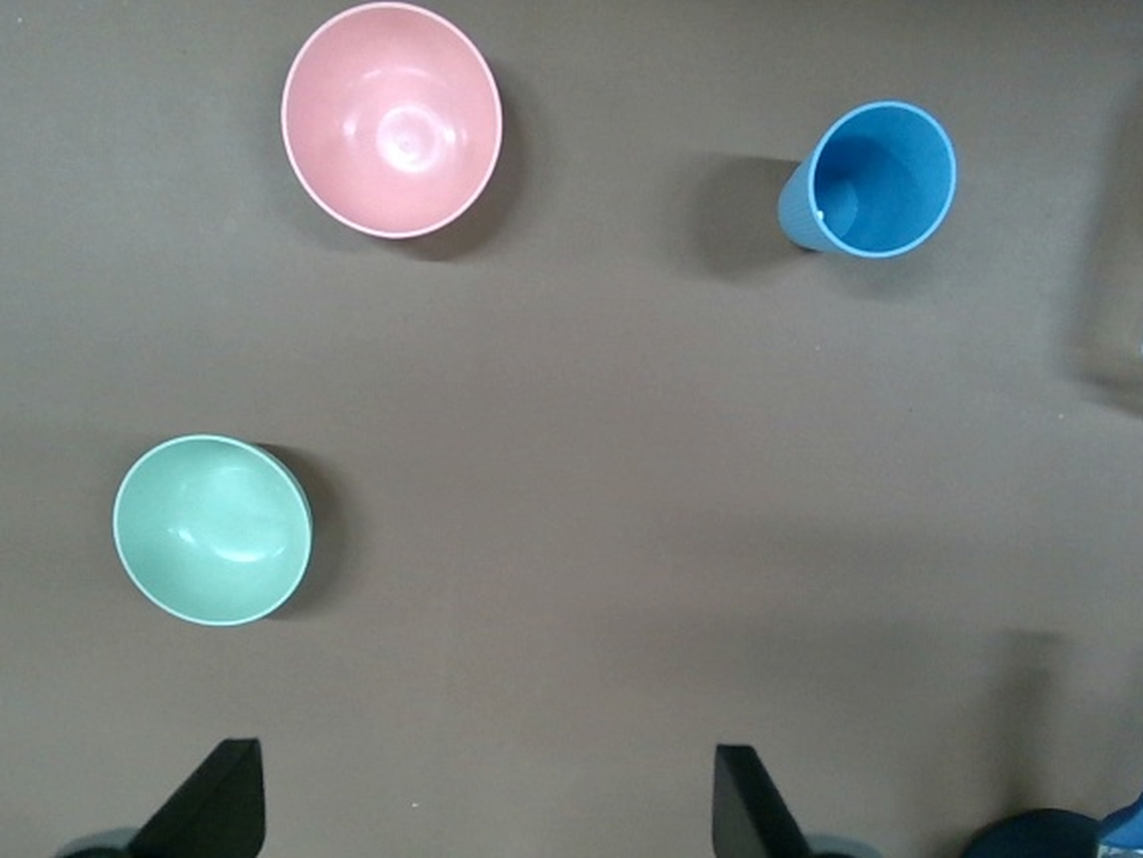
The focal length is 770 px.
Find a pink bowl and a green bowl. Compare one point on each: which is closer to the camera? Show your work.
Pink bowl: at (389, 108), depth ≈ 50.7 cm
Green bowl: at (212, 518), depth ≈ 57.4 cm
Depths: 50.7 < 57.4
Closer: pink bowl
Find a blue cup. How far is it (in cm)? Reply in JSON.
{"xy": [875, 184], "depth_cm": 50.2}
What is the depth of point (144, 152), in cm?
52.6
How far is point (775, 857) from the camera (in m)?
0.11
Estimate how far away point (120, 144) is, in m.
0.53
